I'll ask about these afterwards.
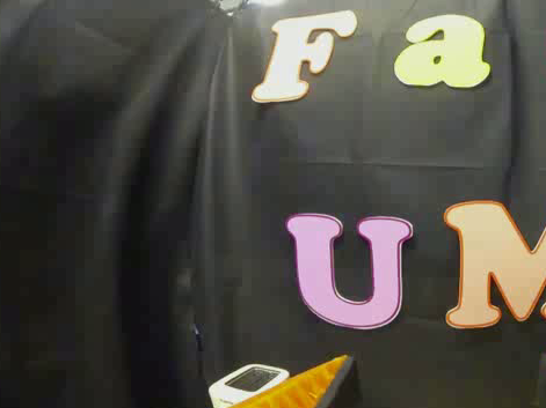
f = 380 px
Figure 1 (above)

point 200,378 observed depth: 95.9 cm
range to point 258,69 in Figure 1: 94.2 cm
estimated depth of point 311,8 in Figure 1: 88.6 cm
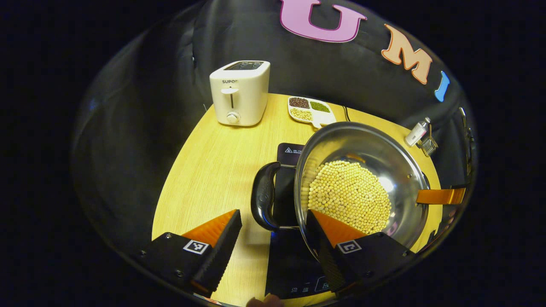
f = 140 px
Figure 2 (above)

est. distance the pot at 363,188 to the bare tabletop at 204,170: 31.4 cm
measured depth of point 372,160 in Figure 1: 75.6 cm
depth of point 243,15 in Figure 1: 100.7 cm
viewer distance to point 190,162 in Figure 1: 100.4 cm
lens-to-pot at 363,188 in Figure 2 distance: 20.2 cm
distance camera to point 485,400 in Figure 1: 61.5 cm
